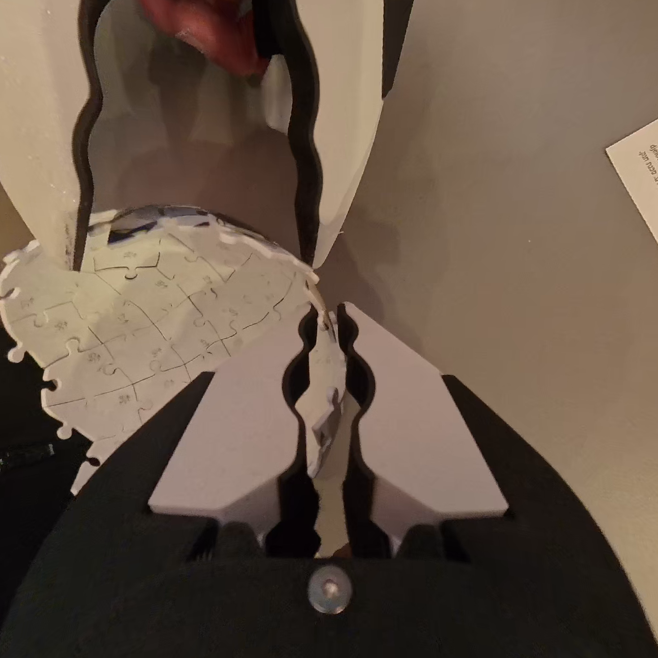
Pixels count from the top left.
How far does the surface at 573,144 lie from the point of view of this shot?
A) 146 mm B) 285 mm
A)
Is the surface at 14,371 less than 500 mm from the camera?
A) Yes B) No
A)
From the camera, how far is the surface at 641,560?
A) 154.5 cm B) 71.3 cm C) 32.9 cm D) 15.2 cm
D)
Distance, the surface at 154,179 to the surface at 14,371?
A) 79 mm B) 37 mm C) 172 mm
C)
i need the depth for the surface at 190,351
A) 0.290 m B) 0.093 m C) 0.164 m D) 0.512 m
C)
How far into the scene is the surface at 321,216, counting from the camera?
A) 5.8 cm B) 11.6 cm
B)
